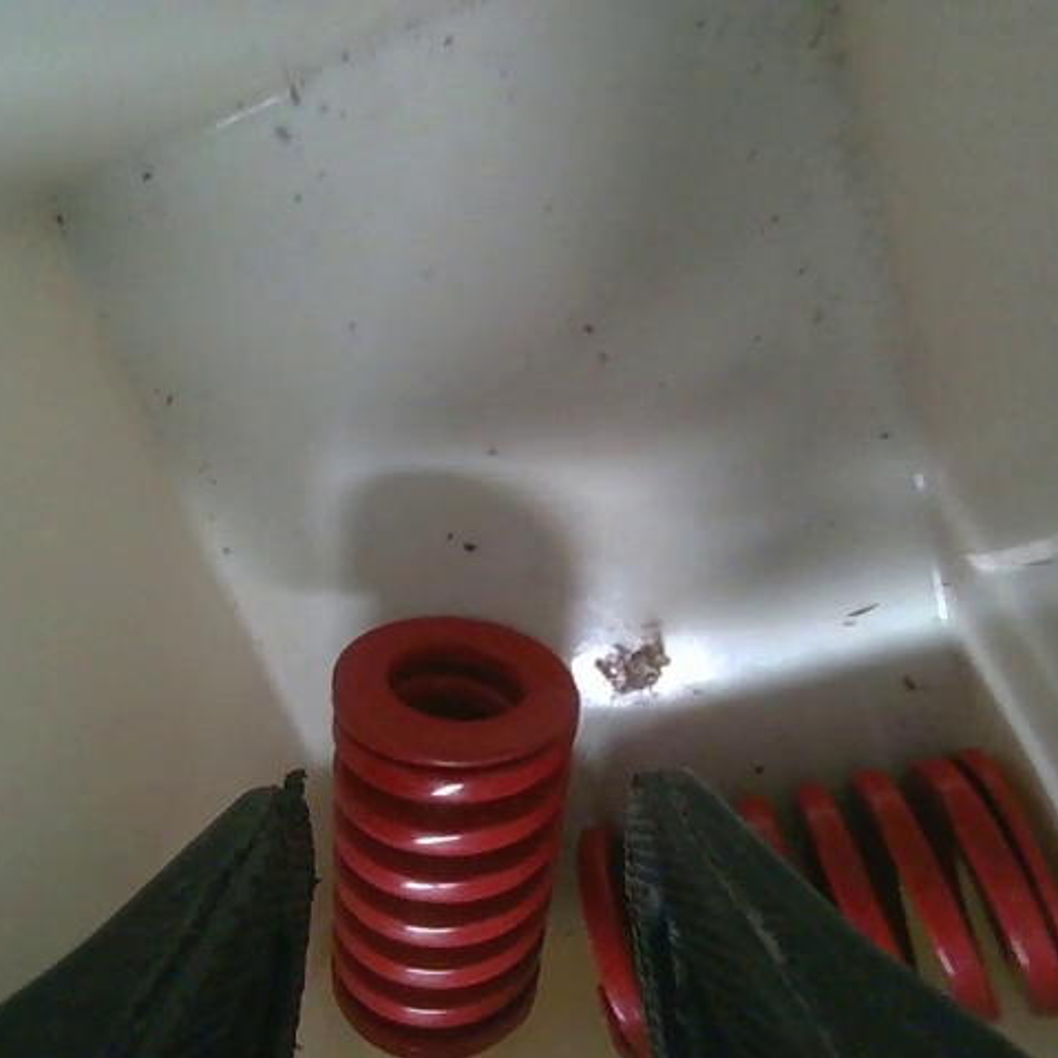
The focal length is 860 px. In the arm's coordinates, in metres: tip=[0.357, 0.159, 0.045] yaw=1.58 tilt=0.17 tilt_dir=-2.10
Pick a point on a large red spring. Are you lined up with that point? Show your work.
Large red spring: at (418, 893)
Spot straight below the gripper: (448, 822)
Gap right in the image: about -0.003 m
Gap up in the image: about -0.008 m
Image right, in the arm's axes = (cos(yaw), sin(yaw)) = (cos(1.58), sin(1.58)) = (-0.009, 1.000)
Image up, in the arm's axes = (-sin(yaw), cos(yaw)) = (-1.000, -0.009)
Move = gap right * image right + gap up * image up = -0.003 * (-0.009, 1.000) + (-0.008) * (-1.000, -0.009) = (0.008, -0.003) m
Goal = tip + move = (0.357, 0.159) + (0.008, -0.003) = (0.365, 0.156) m
Distance to move = sqrt(0.008^2 + (-0.003)^2) = 0.009 m
Lined up (within 0.02 m)? 0.009 < 0.02, so yes
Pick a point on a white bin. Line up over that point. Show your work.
White bin: at (204, 341)
Spot straight below the gripper: (448, 822)
Gap right in the image: about -0.035 m
Gap up in the image: about 0.048 m
Image right, in the arm's axes = (cos(yaw), sin(yaw)) = (cos(1.58), sin(1.58)) = (-0.009, 1.000)
Image up, in the arm's axes = (-sin(yaw), cos(yaw)) = (-1.000, -0.009)
Move = gap right * image right + gap up * image up = -0.035 * (-0.009, 1.000) + 0.048 * (-1.000, -0.009) = (-0.048, -0.035) m
Goal = tip + move = (0.357, 0.159) + (-0.048, -0.035) = (0.309, 0.124) m
Distance to move = sqrt((-0.048)^2 + (-0.035)^2) = 0.059 m
Lined up before the move (within 0.02 m)? 0.059 >= 0.02, so no
